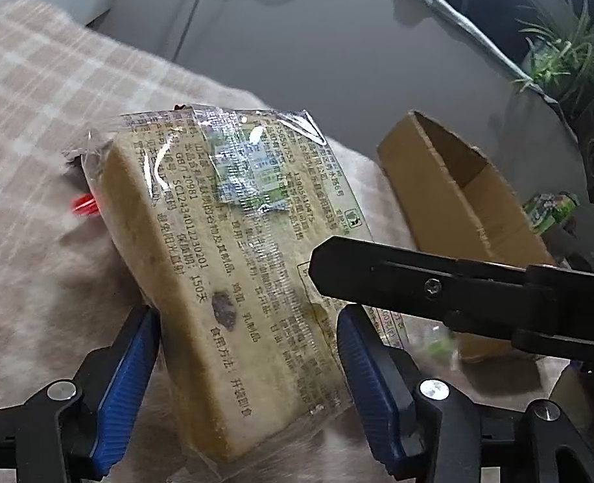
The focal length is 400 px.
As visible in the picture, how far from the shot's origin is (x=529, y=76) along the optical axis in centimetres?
71.7

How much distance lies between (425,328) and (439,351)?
20 mm

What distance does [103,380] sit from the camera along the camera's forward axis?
2.98 inches

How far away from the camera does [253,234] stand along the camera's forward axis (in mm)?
119

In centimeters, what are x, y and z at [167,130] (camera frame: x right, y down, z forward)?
(-3.9, -3.3, 11.4)

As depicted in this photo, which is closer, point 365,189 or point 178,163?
point 178,163

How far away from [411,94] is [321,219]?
2.323ft

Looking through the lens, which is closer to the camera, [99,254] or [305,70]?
[99,254]

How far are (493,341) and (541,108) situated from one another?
764 millimetres

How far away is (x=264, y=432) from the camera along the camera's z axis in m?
0.10

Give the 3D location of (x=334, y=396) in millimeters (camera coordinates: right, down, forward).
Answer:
(13, 50, 123)

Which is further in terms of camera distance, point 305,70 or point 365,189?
point 305,70

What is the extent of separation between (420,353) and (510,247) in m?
0.24

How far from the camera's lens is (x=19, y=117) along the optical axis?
0.597ft

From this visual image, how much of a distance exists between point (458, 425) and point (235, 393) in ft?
0.19

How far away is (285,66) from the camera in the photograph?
27.49 inches

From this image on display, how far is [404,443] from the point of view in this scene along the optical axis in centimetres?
6.9

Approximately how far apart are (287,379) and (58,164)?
0.17 m

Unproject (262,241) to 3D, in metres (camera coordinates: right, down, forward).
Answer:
(-0.010, 0.000, 0.120)

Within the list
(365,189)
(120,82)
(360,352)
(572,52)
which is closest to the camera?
(360,352)

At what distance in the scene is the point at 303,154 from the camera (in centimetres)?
14.4

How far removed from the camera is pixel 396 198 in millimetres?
379

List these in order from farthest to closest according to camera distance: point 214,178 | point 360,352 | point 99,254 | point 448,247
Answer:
1. point 448,247
2. point 99,254
3. point 214,178
4. point 360,352
